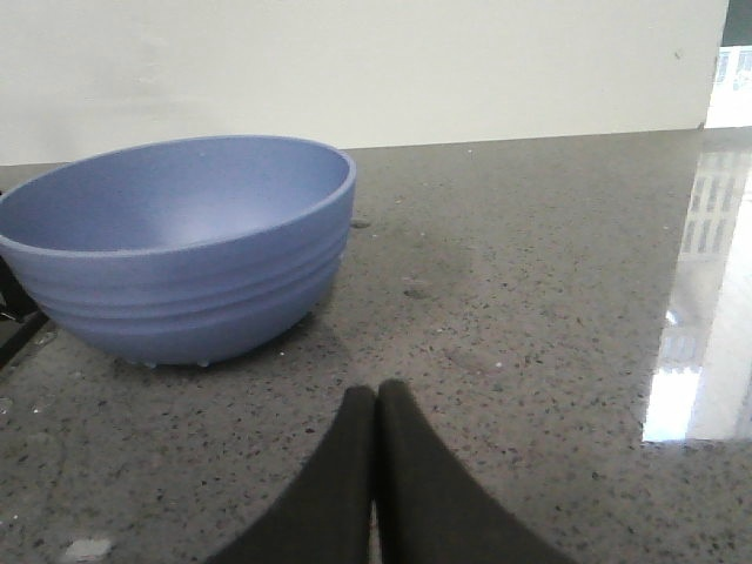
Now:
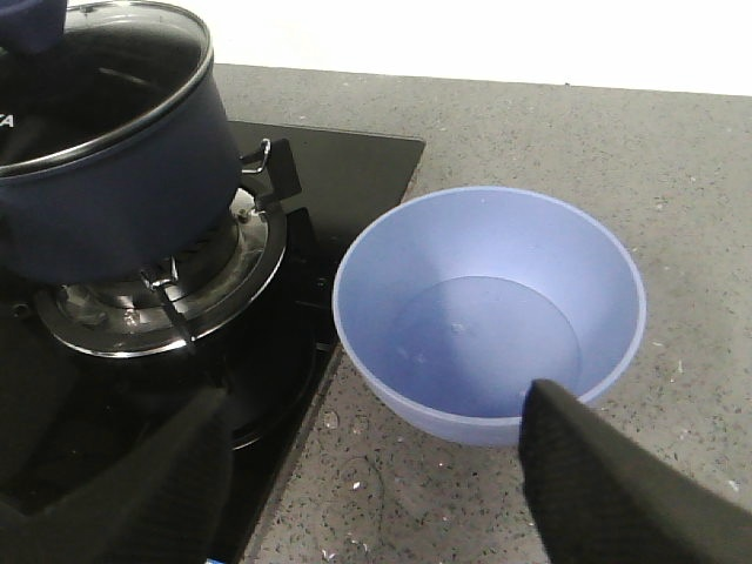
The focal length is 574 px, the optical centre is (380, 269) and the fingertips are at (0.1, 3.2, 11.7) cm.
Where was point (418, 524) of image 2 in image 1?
[112, 477]
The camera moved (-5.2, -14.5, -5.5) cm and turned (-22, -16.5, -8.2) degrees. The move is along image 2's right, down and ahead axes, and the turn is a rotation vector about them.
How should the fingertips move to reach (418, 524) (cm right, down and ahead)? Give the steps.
In image 1: (112, 477)
Lens distortion: small
Corrected for the turn = (112, 477) rotated by (22, 16.5, 8.2) degrees = (295, 216)
Shift in y = 216 - 524 = -308 px
Pixels from centre = 216 - 269 = -53 px
Depth = (focal length × move down - pixels from centre × move ahead) / shift = (574 × (-14.5) - (-53) × (-5.5)) / (-308) = (-8323 - 291.5) / (-308) = -8614.5 / (-308) = 28.0 cm
Right of the camera = (x - centre x) × depth / focal length = (418 - 380) × 28.0 / 574 = 1.9 cm
Down from the camera = (y - centre y) × depth / focal length = (524 - 269) × 28.0 / 574 = 12.4 cm
Offset = (right, down, depth) - fingertips = (1.9, 12.4, 28.0) - (0.1, 3.2, 11.7) = (1.8, 9.2, 16.3) cm
Between the fingers? no
